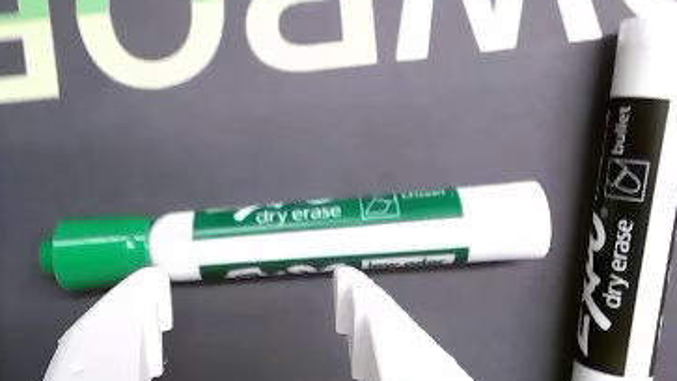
### For a 5.2cm opening, is the green marker narrow enough?
A) No
B) Yes
B

### How long is the green marker in actual size?
A) 164.1cm
B) 75.8cm
C) 35.0cm
D) 16.2cm
D

### i need the depth for the green marker
A) 8.0cm
B) 13.9cm
B

